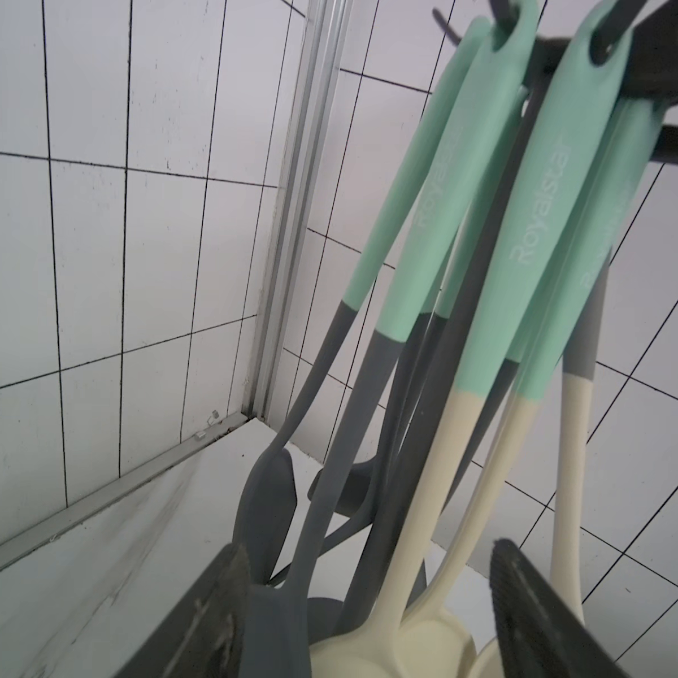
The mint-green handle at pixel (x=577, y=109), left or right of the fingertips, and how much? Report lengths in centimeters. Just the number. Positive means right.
5.7

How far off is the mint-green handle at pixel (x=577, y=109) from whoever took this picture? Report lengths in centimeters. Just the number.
10.3

